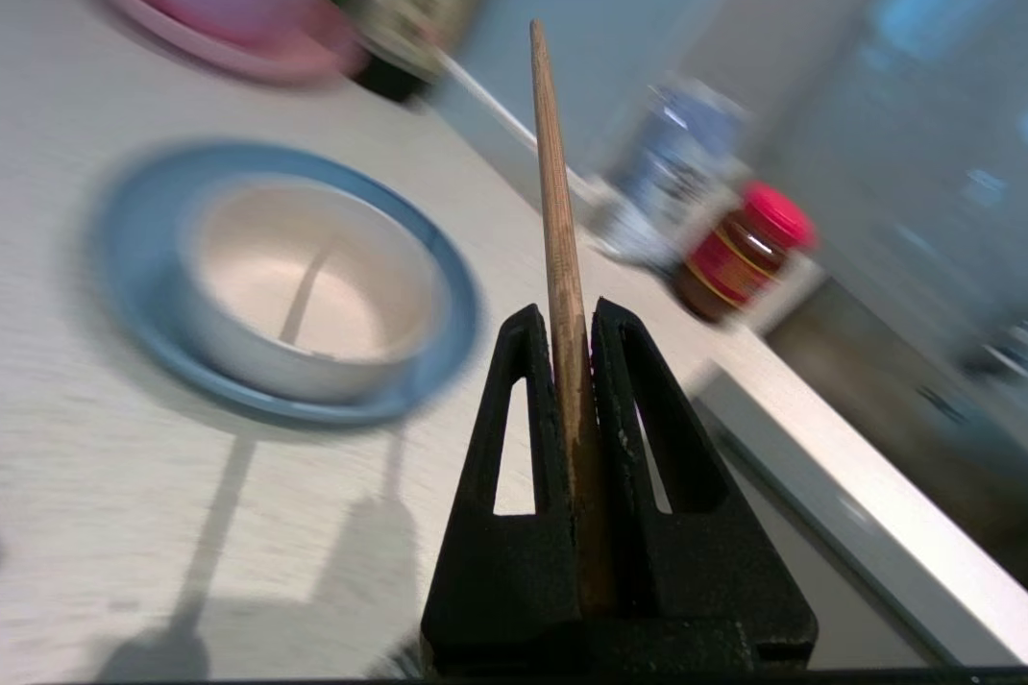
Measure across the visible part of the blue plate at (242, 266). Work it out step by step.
Actual size ≈ 19.2 cm
Edge pixels: (101, 212), (468, 353)
Size in the image = sqrt((468 - 101)^2 + (353 - 212)^2) = 393 px
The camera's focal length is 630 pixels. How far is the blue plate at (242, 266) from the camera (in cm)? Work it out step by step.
Distance from the camera = focal length * actual size / size in the image = 630 * 19.2 / 393 = 30.8 cm
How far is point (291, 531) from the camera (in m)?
0.255
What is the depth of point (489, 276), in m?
0.463
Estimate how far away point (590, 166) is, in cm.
55.1
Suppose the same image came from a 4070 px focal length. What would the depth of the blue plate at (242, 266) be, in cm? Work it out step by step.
Distance from the camera = focal length * actual size / size in the image = 4070 * 19.2 / 393 = 198.8 cm
